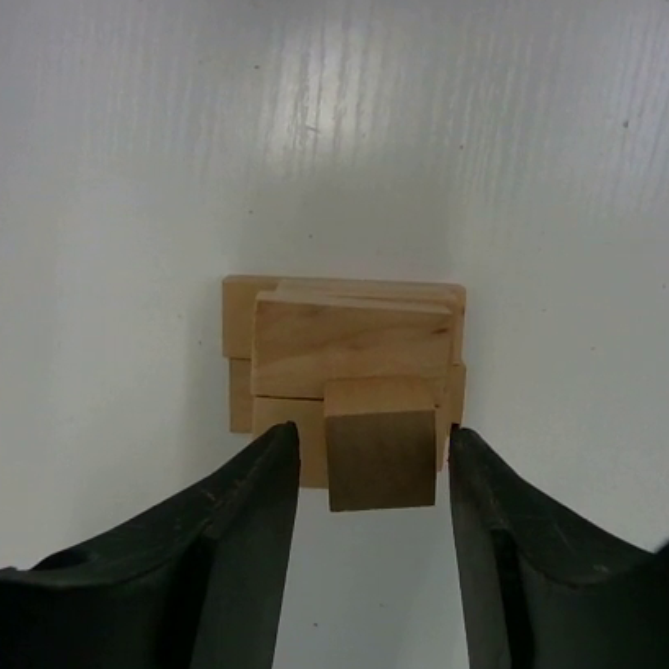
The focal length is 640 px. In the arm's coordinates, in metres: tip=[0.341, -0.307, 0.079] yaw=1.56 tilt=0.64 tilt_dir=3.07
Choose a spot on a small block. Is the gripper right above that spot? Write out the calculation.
Small block: at (239, 368)
Where the gripper would land: (371, 442)
Gap right in the picture ≈ -0.041 m
Gap up in the picture ≈ 0.005 m
Picture right, in the arm's axes = (cos(yaw), sin(yaw)) = (cos(1.56), sin(1.56)) = (0.011, 1.000)
Picture up, in the arm's axes = (-sin(yaw), cos(yaw)) = (-1.000, 0.011)
Move = gap right · picture right + gap up · picture up = -0.041 · (0.011, 1.000) + 0.005 · (-1.000, 0.011) = (-0.005, -0.041) m
Goal = tip + move = (0.341, -0.307) + (-0.005, -0.041) = (0.336, -0.348) m
Length of the move = √((-0.005)² + (-0.041)²) = 0.041 m
Lined up (within 0.02 m)? 0.041 ≥ 0.02, so no
